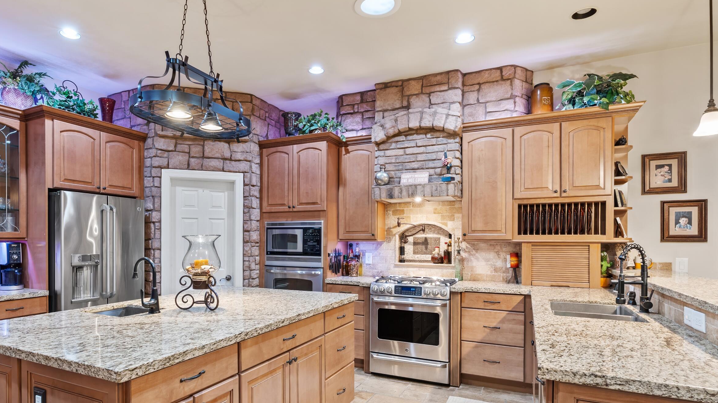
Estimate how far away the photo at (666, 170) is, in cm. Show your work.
Opposite edges: (641, 173), (686, 173)
True size ≈ 38.4 cm
Size in the image = 686 − 641 = 45 px
Focal length ≈ 430 px
Distance = focal length × true size ÷ size in the image = 430 × 38.4 ÷ 45 = 366.9 cm
